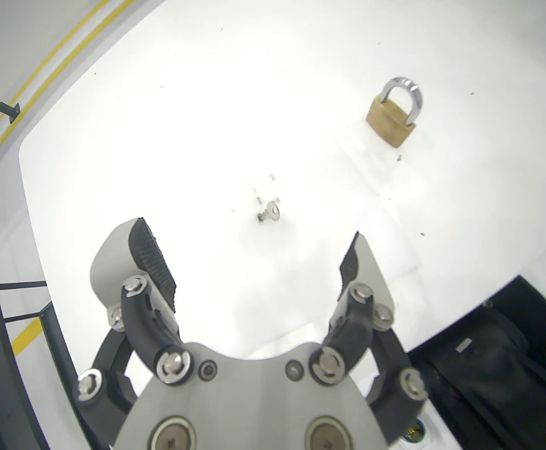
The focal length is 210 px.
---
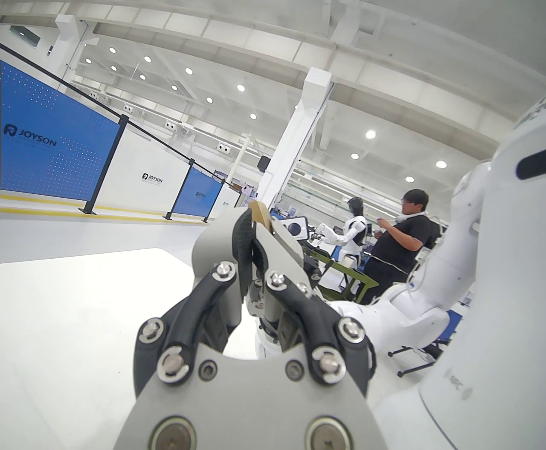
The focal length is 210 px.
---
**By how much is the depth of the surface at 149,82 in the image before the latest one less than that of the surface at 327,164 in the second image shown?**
567.3 centimeters

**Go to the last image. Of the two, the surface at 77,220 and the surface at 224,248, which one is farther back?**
The surface at 77,220

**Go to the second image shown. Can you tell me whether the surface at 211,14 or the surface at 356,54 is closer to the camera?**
The surface at 356,54

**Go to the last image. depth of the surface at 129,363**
31.5 centimeters

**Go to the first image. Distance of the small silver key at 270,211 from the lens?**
21.1 centimeters

